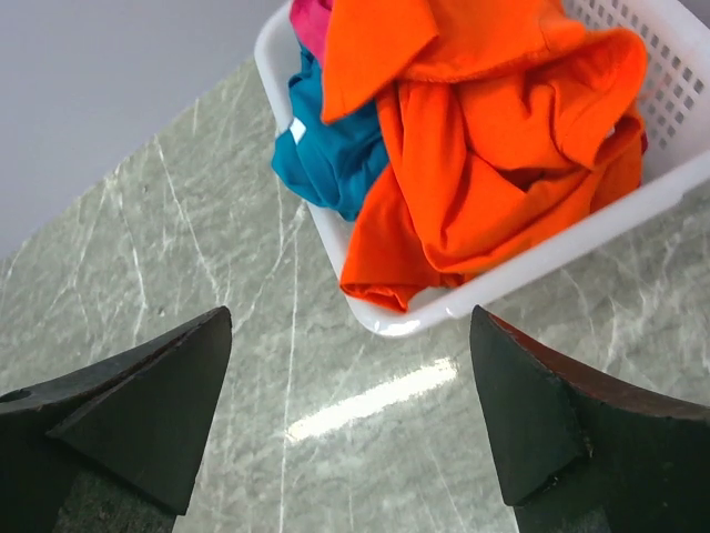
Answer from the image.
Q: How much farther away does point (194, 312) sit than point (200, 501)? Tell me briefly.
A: That's about 7.1 centimetres.
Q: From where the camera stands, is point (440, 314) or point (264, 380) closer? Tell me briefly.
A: Point (440, 314) is nearer the lens.
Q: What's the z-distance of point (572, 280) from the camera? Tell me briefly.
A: Estimated at 34.0 centimetres.
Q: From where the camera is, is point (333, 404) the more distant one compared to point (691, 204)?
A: Yes
